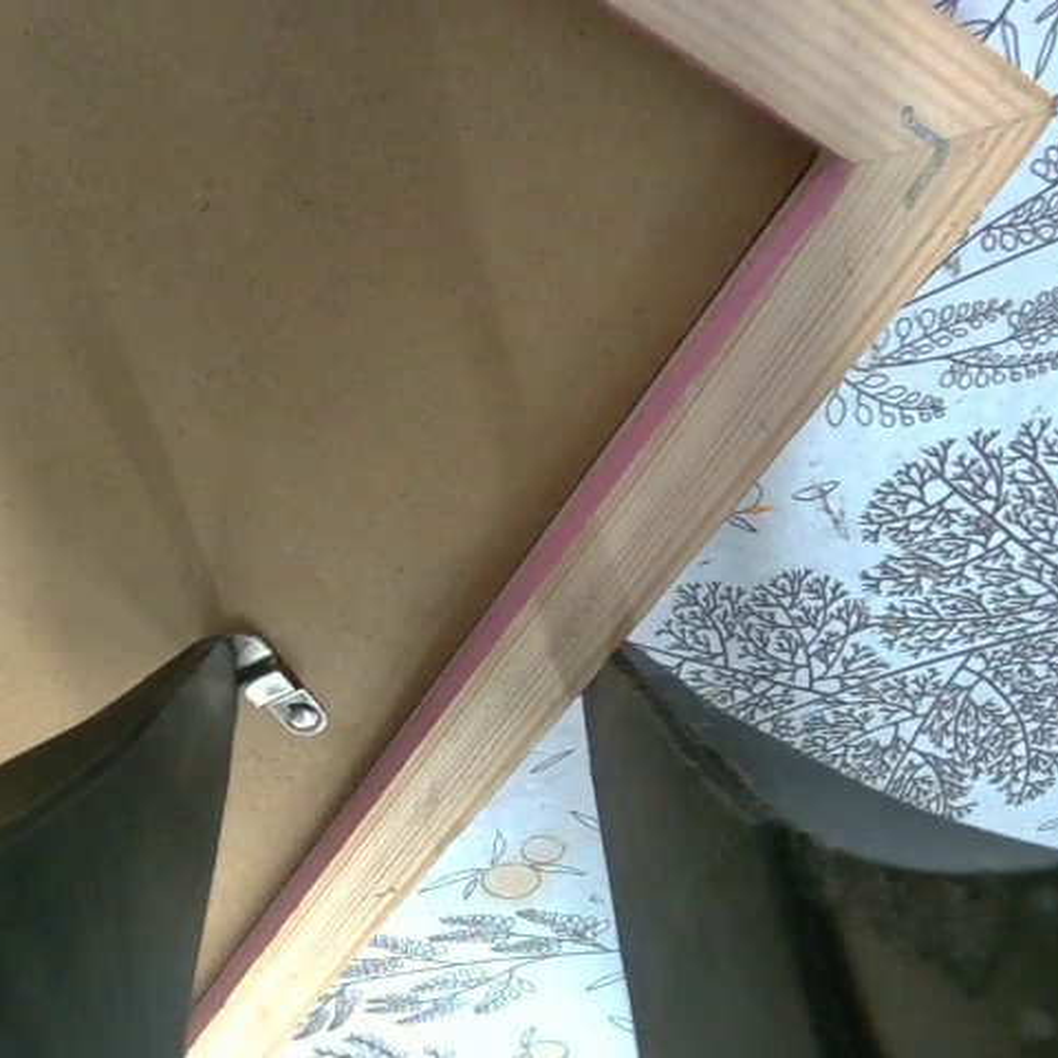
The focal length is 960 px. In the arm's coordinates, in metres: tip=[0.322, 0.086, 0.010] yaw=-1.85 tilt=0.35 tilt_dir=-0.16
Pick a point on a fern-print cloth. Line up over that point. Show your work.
Fern-print cloth: pixel (1003, 600)
Spot straight below the gripper: (409, 635)
Error right in the image: about 0.095 m
Error up in the image: about 0.005 m
Image right, in the arm's axes = (cos(yaw), sin(yaw)) = (cos(-1.85), sin(-1.85)) = (-0.276, -0.961)
Image up, in the arm's axes = (-sin(yaw), cos(yaw)) = (0.961, -0.276)
Move = error right * image right + error up * image up = 0.095 * (-0.276, -0.961) + 0.005 * (0.961, -0.276) = (-0.021, -0.093) m
Target = tip + move = (0.322, 0.086) + (-0.021, -0.093) = (0.301, -0.007) m
Length of the move = sqrt((-0.021)^2 + (-0.093)^2) = 0.095 m
Lined up before the move (within 0.02 m)? 0.095 >= 0.02, so no
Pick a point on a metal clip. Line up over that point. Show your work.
Metal clip: pixel (263, 677)
Spot straight below the gripper: (409, 635)
Error right in the image: about -0.024 m
Error up in the image: about -0.007 m
Image right, in the arm's axes = (cos(yaw), sin(yaw)) = (cos(-1.85), sin(-1.85)) = (-0.276, -0.961)
Image up, in the arm's axes = (-sin(yaw), cos(yaw)) = (0.961, -0.276)
Move = error right * image right + error up * image up = -0.024 * (-0.276, -0.961) + (-0.007) * (0.961, -0.276) = (0.000, 0.025) m
Target = tip + move = (0.322, 0.086) + (0.000, 0.025) = (0.322, 0.111) m
Length of the move = sqrt(0.000^2 + 0.025^2) = 0.025 m
Lined up before the move (within 0.02 m)? 0.025 >= 0.02, so no
